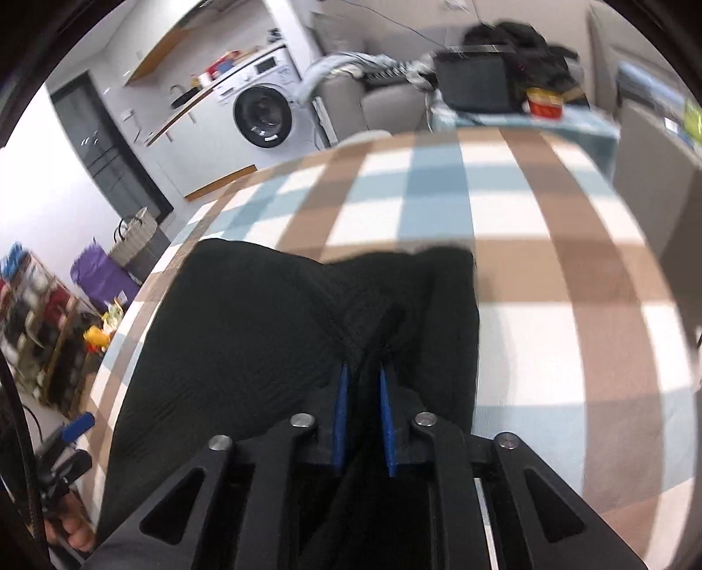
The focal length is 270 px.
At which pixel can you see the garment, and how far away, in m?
(246, 342), 0.157 m

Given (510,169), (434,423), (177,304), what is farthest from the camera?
(510,169)

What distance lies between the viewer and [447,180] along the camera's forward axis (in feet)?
0.822

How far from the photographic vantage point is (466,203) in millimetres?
220

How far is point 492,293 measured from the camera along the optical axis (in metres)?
0.159

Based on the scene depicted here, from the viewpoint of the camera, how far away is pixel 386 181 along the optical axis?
28.2cm

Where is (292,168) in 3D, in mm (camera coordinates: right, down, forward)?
(-121, -233, 409)

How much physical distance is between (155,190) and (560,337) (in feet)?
10.004

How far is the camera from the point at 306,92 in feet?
3.466

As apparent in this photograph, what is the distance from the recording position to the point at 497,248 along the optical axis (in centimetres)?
17.8

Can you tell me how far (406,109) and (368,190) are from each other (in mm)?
1145

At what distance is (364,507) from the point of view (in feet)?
0.288

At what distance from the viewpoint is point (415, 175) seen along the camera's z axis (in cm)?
27.3

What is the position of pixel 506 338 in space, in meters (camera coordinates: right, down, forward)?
(0.082, 0.020, 0.138)

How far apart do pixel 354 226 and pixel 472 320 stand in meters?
0.156

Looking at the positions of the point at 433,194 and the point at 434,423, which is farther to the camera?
the point at 433,194

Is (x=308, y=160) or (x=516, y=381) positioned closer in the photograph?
(x=516, y=381)

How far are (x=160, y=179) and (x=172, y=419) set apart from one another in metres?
2.943
